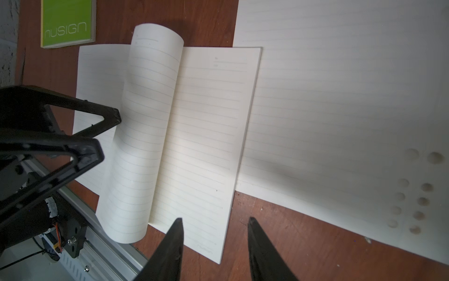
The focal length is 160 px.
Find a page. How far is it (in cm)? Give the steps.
Pixel: (124, 207)
Endpoints: (117, 241), (160, 25)
Size in pixels = √((160 - 117)² + (241 - 25)²) = 220 px
Actual size ≈ 21.0 cm
Distance = focal length · actual size / size in pixels = 160 · 21.0 / 220 = 15.3 cm
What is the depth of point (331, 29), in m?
0.124
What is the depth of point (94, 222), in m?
0.251
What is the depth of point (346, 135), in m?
0.123
